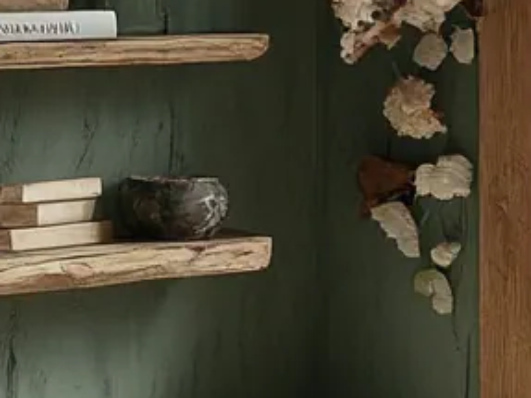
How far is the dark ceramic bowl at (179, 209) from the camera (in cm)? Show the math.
Edges: (115, 208), (228, 210)
Actual span ~ 15.7 cm
Apparent span = sqrt((228 - 115)**2 + (210 - 208)**2) = 113 px
Focal length ~ 2410 px
Distance = focal length * actual span / apparent span = 2410 * 15.7 / 113 = 334.8 cm
